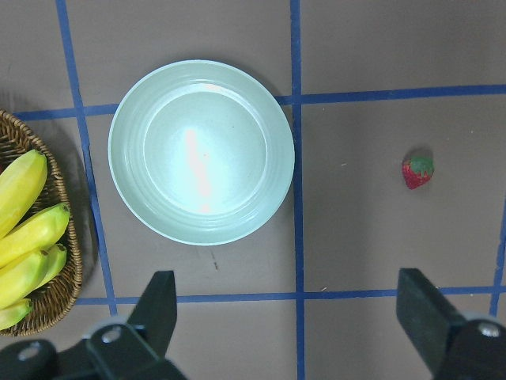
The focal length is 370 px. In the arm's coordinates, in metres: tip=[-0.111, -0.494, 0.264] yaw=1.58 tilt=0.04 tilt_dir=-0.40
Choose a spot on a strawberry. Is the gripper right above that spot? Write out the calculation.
Strawberry: at (417, 168)
Where the gripper would land: (278, 170)
Error right in the image: about 0.144 m
Error up in the image: about 0.002 m
Image right, in the arm's axes = (cos(yaw), sin(yaw)) = (cos(1.58), sin(1.58)) = (-0.009, 1.000)
Image up, in the arm's axes = (-sin(yaw), cos(yaw)) = (-1.000, -0.009)
Move = error right * image right + error up * image up = 0.144 * (-0.009, 1.000) + 0.002 * (-1.000, -0.009) = (-0.003, 0.144) m
Goal = tip + move = (-0.111, -0.494) + (-0.003, 0.144) = (-0.114, -0.350) m
Length of the move = sqrt((-0.003)^2 + 0.144^2) = 0.144 m
Lined up (within 0.02 m)? 0.144 >= 0.02, so no
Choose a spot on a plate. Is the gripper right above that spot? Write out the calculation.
Plate: at (201, 140)
Where the gripper would land: (278, 170)
Error right in the image: about -0.084 m
Error up in the image: about 0.032 m
Image right, in the arm's axes = (cos(yaw), sin(yaw)) = (cos(1.58), sin(1.58)) = (-0.009, 1.000)
Image up, in the arm's axes = (-sin(yaw), cos(yaw)) = (-1.000, -0.009)
Move = error right * image right + error up * image up = -0.084 * (-0.009, 1.000) + 0.032 * (-1.000, -0.009) = (-0.031, -0.084) m
Goal = tip + move = (-0.111, -0.494) + (-0.031, -0.084) = (-0.142, -0.578) m
Length of the move = sqrt((-0.031)^2 + (-0.084)^2) = 0.090 m
Lined up (within 0.02 m)? 0.090 >= 0.02, so no
